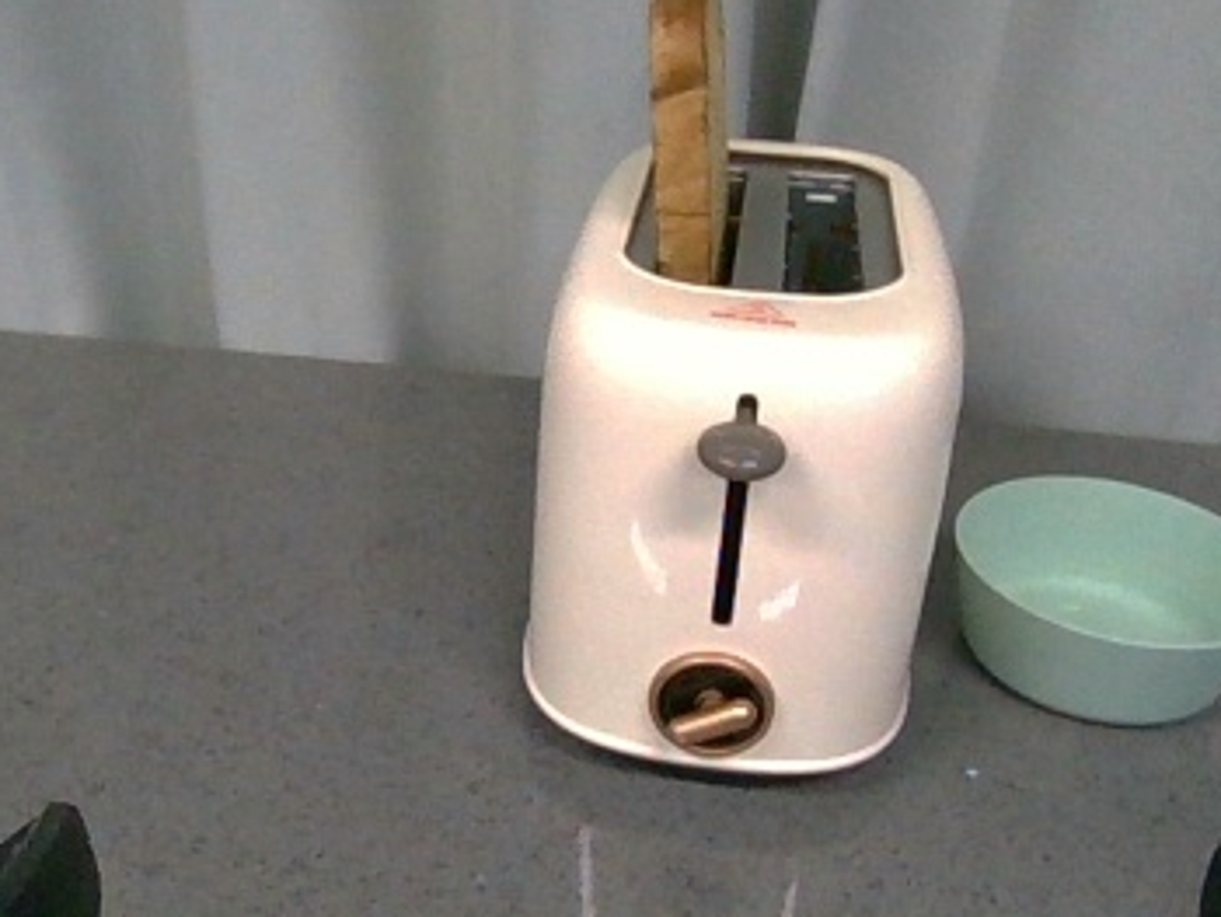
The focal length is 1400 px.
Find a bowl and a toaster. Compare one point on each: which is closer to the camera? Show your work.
Bowl: pixel (1118, 604), depth ≈ 57.1 cm
Toaster: pixel (744, 430), depth ≈ 37.5 cm
Depths: 37.5 < 57.1
Closer to the camera: toaster
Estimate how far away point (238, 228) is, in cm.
73.7
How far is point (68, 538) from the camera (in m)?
0.607
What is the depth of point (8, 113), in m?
0.709
